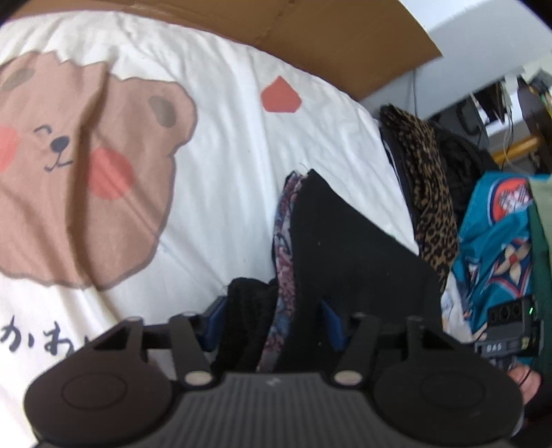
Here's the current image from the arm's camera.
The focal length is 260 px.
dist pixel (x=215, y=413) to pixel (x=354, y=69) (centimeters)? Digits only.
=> 46.6
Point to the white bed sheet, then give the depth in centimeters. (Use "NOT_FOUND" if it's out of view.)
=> (x=220, y=145), 19.2 cm
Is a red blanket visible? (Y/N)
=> N
